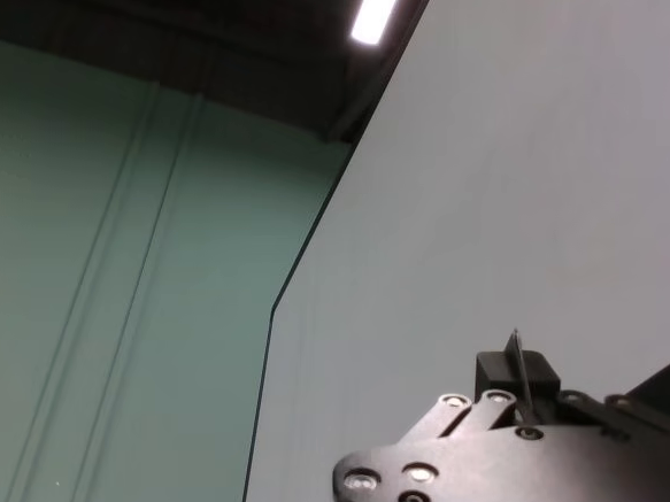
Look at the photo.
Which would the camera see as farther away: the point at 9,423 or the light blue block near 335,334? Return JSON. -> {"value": null}
Point to a dark ceiling. Return JSON. -> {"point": [189, 31]}
Could you estimate how far the point at 118,76 is from the camera (centimetres)? Return JSON. -> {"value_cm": 148}
Distance of the point at 391,261 from the lens (centimetres)? Return JSON. -> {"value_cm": 37}
Estimate how far from the lens the green wall near 97,261 is. Measure in centimetres. Return JSON. -> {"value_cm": 123}
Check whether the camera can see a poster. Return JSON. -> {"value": false}
